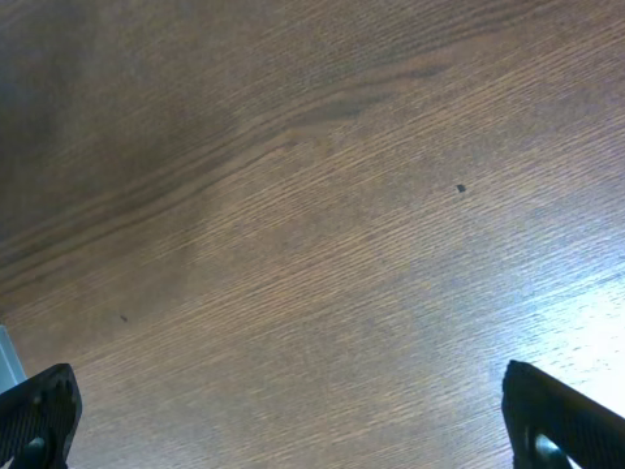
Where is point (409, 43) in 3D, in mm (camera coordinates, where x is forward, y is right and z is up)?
(260, 58, 116)

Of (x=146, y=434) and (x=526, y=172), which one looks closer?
(x=526, y=172)

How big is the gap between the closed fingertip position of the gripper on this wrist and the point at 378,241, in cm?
17.8

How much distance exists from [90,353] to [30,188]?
0.405 feet

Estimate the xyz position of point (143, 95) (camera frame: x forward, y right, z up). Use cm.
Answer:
(27.4, -11.3, 9.3)

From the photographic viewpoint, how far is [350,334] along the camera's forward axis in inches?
10.45

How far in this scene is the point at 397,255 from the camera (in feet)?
0.86

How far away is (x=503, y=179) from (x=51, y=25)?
1.037 feet

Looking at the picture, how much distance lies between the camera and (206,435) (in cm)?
27.4

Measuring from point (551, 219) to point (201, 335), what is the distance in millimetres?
225

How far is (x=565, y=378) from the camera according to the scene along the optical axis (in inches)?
10.09

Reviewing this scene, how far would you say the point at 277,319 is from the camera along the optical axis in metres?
0.27

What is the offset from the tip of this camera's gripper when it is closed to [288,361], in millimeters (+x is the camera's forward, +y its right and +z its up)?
(174, -8, -46)

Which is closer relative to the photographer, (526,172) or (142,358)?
(526,172)

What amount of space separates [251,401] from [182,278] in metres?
0.09

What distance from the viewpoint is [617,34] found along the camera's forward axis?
0.823ft

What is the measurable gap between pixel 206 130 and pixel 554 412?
0.803 feet

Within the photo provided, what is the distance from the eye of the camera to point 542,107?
0.25m

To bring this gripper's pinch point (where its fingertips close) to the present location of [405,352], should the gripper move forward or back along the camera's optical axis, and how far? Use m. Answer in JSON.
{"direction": "forward", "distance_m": 0.168}

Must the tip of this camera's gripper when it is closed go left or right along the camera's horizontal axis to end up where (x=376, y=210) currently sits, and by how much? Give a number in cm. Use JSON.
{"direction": "right", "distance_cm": 4.6}

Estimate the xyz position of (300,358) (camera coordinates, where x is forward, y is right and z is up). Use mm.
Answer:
(268, -8, -79)

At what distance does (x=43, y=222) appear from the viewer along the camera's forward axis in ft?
0.92

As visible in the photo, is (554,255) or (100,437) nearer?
(554,255)

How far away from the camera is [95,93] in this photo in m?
0.28

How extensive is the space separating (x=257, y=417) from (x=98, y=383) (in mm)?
113
